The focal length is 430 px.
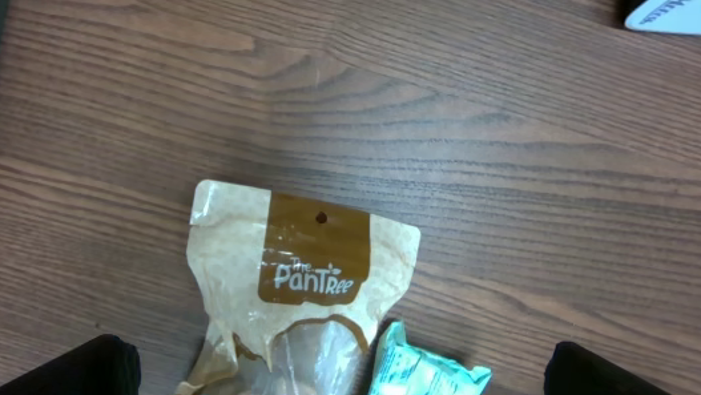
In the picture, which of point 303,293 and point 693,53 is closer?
point 303,293

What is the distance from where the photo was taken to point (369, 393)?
0.279 meters

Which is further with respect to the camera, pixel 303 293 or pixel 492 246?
pixel 492 246

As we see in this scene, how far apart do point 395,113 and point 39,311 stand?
282 mm

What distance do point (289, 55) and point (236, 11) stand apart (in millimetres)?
47

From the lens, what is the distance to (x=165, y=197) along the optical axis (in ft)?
0.961

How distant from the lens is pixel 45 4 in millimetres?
285

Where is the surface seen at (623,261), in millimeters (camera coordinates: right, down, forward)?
(202, 48, 323)

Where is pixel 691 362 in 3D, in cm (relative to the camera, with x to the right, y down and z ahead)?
(25.8, 12.5, 32.8)

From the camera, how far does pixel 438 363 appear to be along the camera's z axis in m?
0.279

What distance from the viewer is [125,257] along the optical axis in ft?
0.954

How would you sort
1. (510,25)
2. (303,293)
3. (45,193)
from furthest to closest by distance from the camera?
(510,25)
(45,193)
(303,293)

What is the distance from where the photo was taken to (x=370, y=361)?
0.968 ft

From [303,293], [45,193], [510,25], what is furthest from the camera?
[510,25]

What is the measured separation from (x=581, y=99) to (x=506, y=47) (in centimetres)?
6.7

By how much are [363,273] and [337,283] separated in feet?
0.066

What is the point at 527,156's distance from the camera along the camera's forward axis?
1.034ft

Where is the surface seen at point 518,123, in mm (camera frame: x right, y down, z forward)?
(120, -53, 314)

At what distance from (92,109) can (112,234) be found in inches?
3.39

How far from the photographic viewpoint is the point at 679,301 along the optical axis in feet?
1.072

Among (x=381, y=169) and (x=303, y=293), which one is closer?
(x=303, y=293)

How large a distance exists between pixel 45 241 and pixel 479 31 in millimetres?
335

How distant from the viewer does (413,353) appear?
0.278 meters
